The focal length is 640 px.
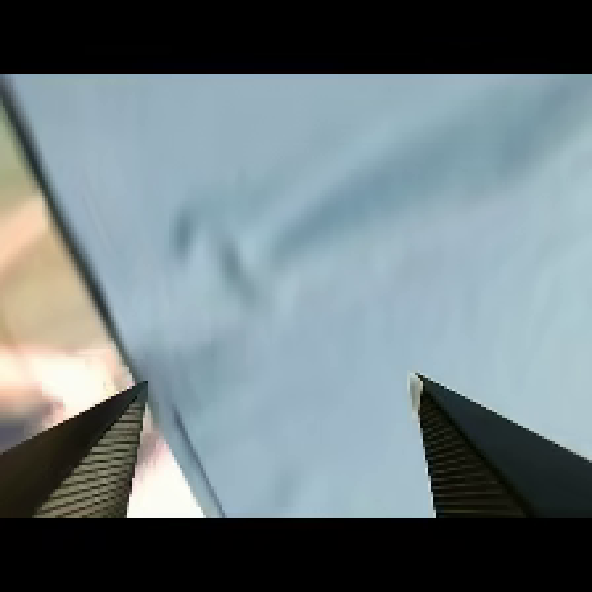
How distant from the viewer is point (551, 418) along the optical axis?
392mm

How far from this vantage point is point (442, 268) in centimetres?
29.7
